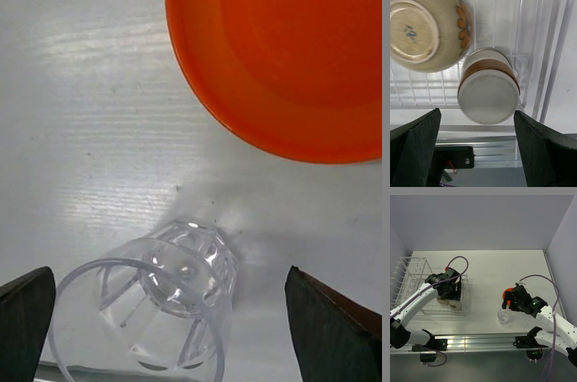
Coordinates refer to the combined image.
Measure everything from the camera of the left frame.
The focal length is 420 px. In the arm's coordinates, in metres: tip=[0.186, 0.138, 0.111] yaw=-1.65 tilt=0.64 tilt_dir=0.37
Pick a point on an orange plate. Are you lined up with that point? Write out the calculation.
Orange plate: at (334, 56)
Going straight down, the gripper lands at: (230, 208)
Gap right in the image ~ 0.050 m
Gap up in the image ~ 0.081 m
Image right, in the arm's axes = (cos(yaw), sin(yaw)) = (cos(-1.65), sin(-1.65)) = (-0.079, -0.997)
Image up, in the arm's axes = (-sin(yaw), cos(yaw)) = (0.997, -0.079)
Move = gap right * image right + gap up * image up = 0.050 * (-0.079, -0.997) + 0.081 * (0.997, -0.079) = (0.077, -0.056) m
Target = tip + move = (0.186, 0.138) + (0.077, -0.056) = (0.263, 0.082) m
Length of the move = sqrt(0.077**2 + (-0.056)**2) = 0.095 m
Lined up (within 0.02 m)? 0.095 >= 0.02, so no
